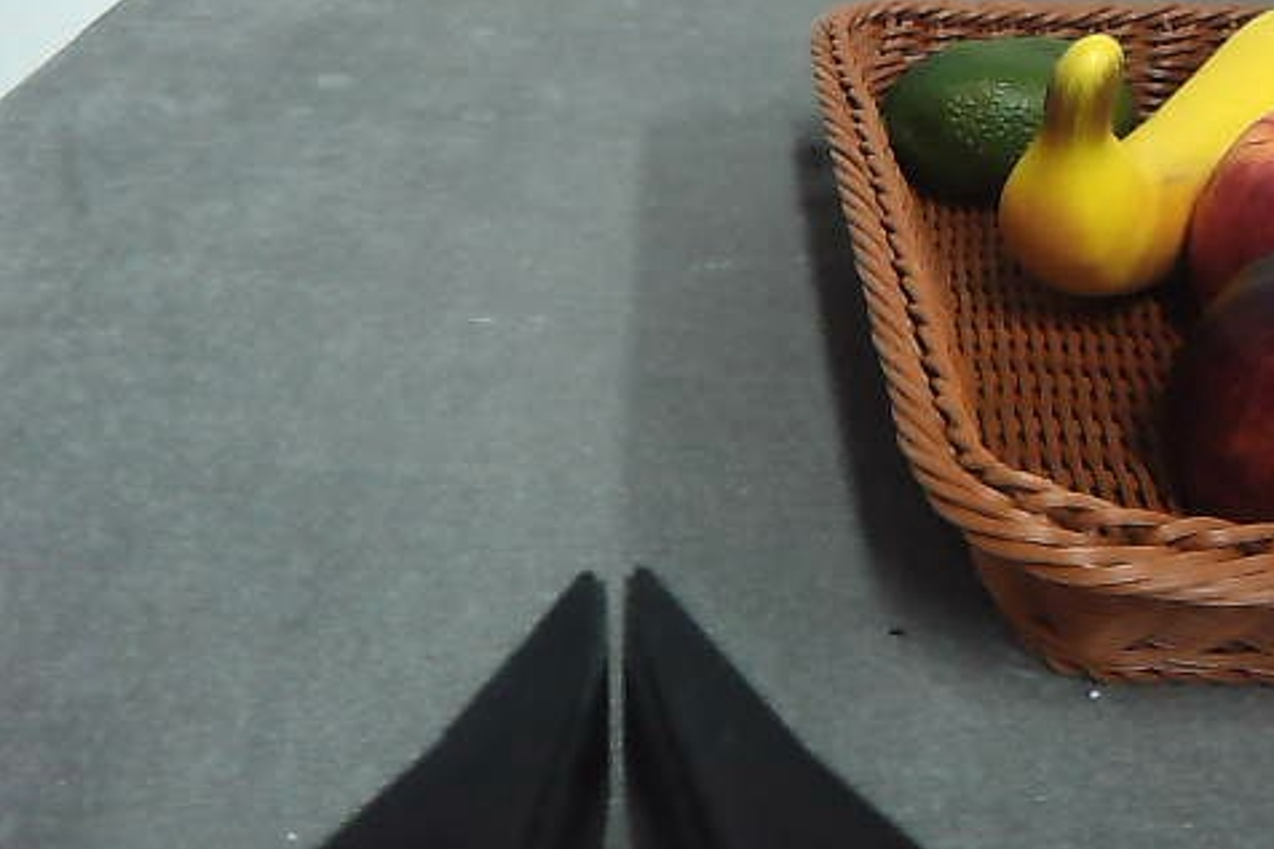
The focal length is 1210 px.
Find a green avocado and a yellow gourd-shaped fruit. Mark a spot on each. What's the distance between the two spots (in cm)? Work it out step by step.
Green avocado: pixel (962, 113), depth ≈ 40.4 cm
Yellow gourd-shaped fruit: pixel (1093, 204), depth ≈ 31.9 cm
Offset across the image ≈ 3.9 cm
Depth offset = 40.4 − 31.9 = 8.5 cm
Straight-line distance = √(offset across the image² + depth offset²) = √(3.9² + 8.5²) = 9.4 cm
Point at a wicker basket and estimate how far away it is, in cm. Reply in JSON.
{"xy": [1021, 387], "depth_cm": 33.5}
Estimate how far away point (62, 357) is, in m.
0.357
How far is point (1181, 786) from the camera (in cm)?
24.2
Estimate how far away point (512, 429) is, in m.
0.333
